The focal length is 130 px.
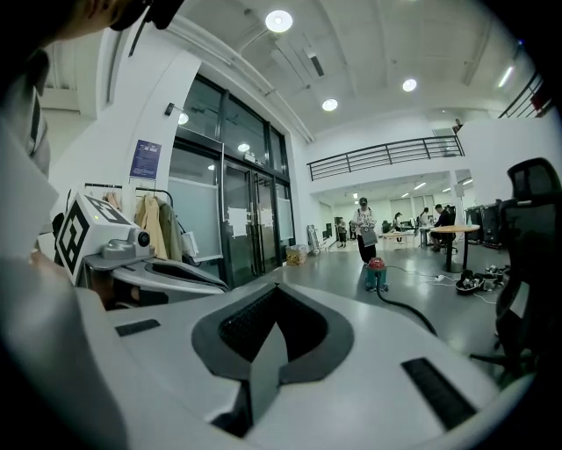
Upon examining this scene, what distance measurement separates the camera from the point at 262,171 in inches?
130.11

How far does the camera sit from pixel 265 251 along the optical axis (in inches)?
125.64

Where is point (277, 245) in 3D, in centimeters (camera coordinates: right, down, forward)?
(1.1, 71.6, 356.8)

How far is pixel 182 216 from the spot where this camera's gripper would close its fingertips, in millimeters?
2168

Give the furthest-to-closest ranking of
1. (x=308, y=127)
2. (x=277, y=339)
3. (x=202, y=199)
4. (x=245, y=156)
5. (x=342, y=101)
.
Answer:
(x=308, y=127), (x=342, y=101), (x=245, y=156), (x=202, y=199), (x=277, y=339)

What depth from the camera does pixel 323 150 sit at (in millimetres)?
5120

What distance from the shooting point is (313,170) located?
537.0cm

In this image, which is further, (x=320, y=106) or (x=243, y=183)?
(x=320, y=106)

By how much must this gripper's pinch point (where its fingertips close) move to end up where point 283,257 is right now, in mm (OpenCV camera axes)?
(171, 1067, 3661)

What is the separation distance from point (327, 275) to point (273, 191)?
2.527 meters

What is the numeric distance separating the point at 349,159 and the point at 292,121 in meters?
2.559

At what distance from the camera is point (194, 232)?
189.3 cm

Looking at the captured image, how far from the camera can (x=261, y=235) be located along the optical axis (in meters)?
3.056

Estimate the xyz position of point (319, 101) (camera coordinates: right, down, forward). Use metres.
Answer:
(1.419, -4.001, 3.548)

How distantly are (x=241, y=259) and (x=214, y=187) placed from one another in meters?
1.483

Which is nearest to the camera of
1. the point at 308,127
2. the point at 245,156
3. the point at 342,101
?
the point at 245,156

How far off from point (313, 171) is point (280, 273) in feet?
14.134

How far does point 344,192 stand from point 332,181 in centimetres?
97.6

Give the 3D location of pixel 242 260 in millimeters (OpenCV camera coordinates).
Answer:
(-703, 839, 2594)

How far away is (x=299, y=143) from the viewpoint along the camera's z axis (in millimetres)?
5091

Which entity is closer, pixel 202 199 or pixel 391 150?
pixel 202 199

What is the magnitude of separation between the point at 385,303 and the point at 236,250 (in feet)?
8.340

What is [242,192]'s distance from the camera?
278.0cm

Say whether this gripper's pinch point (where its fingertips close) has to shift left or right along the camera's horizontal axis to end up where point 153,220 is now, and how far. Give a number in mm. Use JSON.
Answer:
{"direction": "left", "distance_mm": 1004}

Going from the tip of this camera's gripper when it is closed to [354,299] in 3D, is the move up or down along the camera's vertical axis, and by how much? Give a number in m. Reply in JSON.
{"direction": "down", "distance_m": 1.069}

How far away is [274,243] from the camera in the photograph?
139.44 inches

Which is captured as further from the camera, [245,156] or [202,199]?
[245,156]
